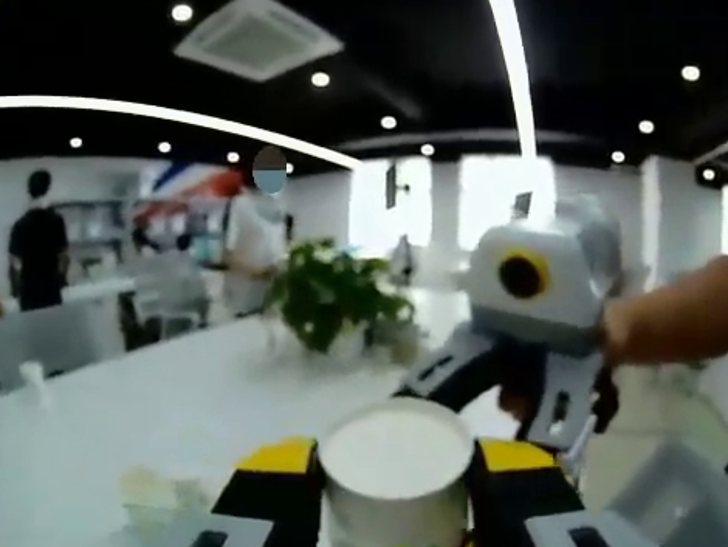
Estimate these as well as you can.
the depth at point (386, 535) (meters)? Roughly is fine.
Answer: About 0.08 meters.
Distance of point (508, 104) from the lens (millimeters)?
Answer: About 3523 millimeters.
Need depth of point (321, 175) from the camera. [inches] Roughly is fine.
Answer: About 265 inches.
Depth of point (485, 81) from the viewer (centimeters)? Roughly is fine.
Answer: About 301 centimeters.
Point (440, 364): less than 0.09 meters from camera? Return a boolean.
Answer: False
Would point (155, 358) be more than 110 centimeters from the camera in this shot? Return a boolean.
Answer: False
